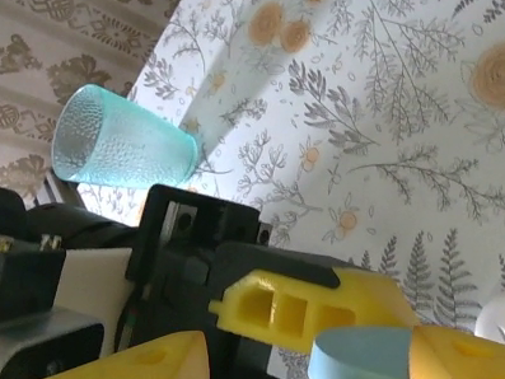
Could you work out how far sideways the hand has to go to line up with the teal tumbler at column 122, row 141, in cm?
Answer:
13 to the left
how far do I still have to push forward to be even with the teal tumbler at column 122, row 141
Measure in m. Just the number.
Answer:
0.27
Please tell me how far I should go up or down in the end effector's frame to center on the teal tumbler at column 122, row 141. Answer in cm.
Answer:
7 down
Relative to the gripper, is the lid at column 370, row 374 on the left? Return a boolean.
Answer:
False
